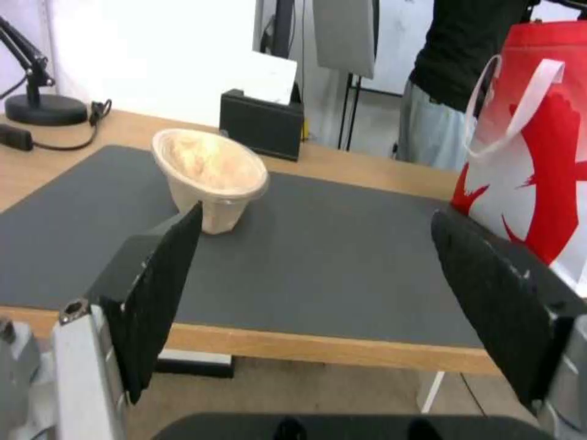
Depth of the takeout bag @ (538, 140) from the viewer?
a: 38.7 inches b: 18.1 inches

b

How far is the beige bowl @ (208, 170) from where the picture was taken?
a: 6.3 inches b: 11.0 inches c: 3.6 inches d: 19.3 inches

d

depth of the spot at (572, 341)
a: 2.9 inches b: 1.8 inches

a

